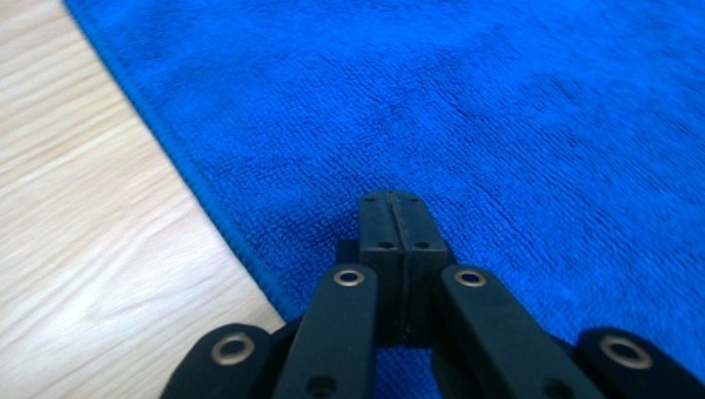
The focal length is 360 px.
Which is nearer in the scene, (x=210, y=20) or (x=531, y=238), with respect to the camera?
(x=531, y=238)

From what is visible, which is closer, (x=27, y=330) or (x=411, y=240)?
(x=411, y=240)

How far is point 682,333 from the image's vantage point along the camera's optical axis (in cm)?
10.9

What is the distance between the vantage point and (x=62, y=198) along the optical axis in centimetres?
12.6

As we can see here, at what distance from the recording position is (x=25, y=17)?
0.158m

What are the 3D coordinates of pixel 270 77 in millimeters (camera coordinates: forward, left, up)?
(152, 35, 52)

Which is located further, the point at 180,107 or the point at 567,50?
the point at 567,50

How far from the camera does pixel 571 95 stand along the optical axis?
16.6 centimetres

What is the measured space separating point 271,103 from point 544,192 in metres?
0.111

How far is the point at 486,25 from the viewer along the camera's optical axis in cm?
17.5

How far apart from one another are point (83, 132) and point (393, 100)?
0.123 metres

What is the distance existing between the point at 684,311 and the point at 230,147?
16.1cm

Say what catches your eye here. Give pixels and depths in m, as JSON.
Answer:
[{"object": "blue cloth", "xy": [466, 108], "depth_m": 0.157}]

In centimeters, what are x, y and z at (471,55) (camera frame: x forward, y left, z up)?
(16.8, -5.5, 6.8)

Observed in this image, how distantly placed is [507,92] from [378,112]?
6.3 centimetres

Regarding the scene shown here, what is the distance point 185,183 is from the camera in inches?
5.14

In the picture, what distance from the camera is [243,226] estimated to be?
0.375 ft

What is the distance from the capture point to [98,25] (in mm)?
160
